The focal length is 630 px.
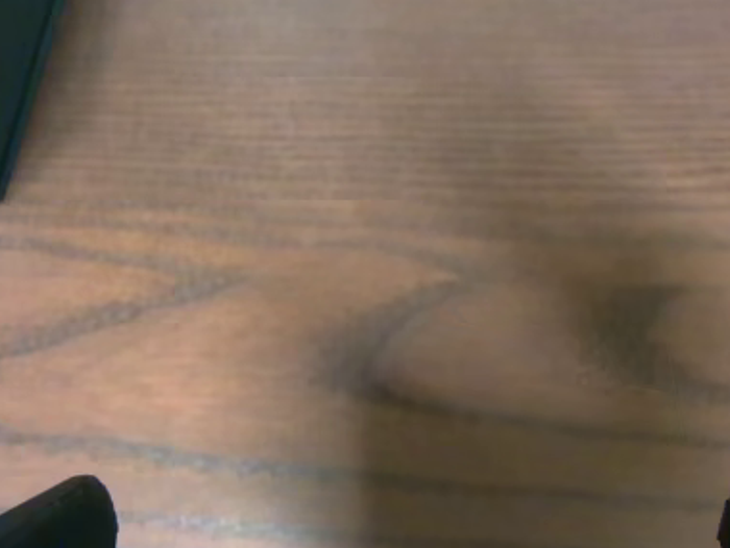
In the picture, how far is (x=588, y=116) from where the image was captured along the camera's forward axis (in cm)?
24.9

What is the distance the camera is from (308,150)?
247mm

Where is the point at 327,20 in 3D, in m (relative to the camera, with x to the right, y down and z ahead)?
(-0.015, -0.109, 0.274)

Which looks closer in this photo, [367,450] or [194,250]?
[367,450]

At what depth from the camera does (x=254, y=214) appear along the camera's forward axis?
236 millimetres

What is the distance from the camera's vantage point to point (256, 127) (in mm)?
252

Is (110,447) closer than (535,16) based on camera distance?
Yes

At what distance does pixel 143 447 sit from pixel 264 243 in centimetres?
8.0

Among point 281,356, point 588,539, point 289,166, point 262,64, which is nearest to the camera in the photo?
point 588,539

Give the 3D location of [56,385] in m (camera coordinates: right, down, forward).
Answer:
(-0.101, 0.037, 0.213)

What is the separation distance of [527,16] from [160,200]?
0.173 meters

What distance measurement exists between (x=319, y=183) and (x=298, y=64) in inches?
2.31

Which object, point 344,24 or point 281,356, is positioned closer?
point 281,356

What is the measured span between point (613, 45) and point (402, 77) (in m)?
0.093

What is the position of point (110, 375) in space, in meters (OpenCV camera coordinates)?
(-0.084, 0.034, 0.213)

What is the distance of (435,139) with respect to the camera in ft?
0.810

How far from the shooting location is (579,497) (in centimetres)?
19.0

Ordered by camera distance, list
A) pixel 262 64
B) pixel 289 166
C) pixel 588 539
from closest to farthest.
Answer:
pixel 588 539 < pixel 289 166 < pixel 262 64

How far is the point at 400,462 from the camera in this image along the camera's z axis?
19.7 centimetres

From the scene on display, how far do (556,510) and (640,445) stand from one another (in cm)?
3.6

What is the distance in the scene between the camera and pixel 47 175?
24.7 centimetres

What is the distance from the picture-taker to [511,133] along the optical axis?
24.7 cm

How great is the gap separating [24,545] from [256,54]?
22.8cm
